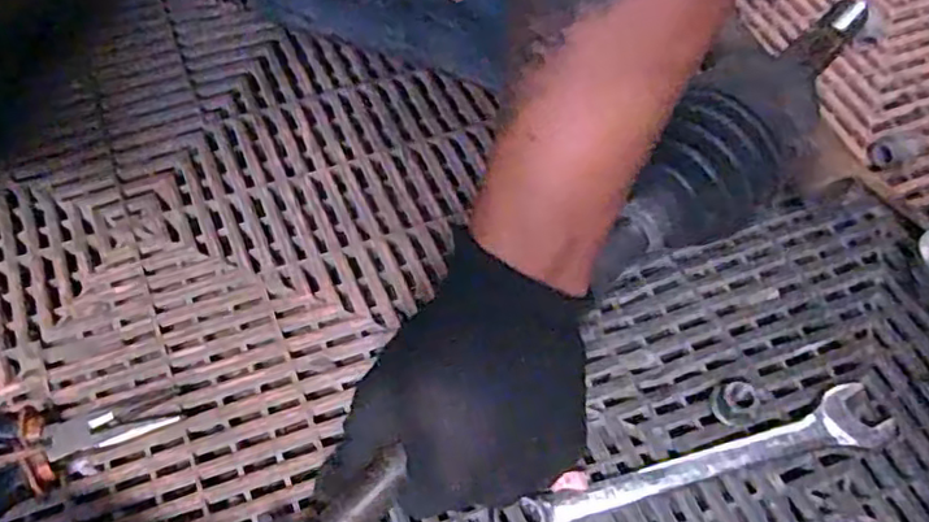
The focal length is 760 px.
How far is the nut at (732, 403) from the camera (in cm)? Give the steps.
Endpoints: (710, 403), (760, 403)
True size ≈ 2.6 cm
Size in pixels = 760 − 710 = 50 px
Depth = focal length × true size ÷ size in pixels = 760 × 2.6 ÷ 50 = 39.5 cm
